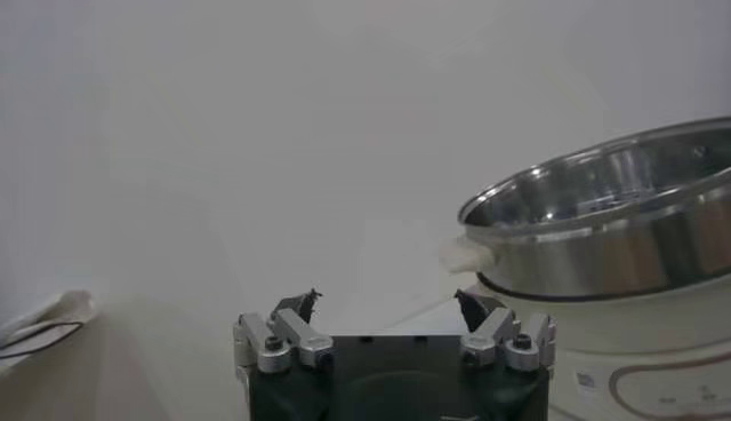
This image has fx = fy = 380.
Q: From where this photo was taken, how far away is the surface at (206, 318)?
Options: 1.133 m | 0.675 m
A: 0.675 m
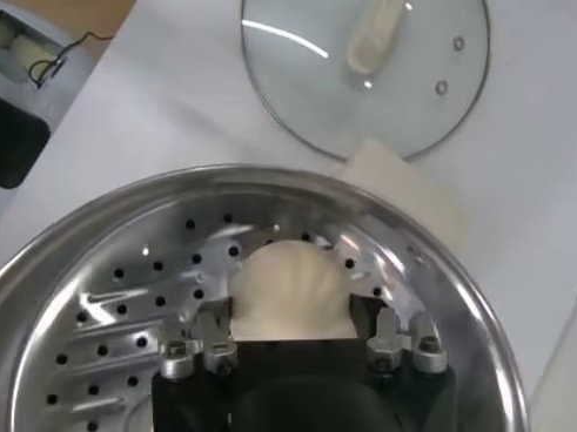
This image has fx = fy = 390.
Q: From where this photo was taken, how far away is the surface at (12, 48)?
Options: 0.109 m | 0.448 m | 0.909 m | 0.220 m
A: 0.909 m
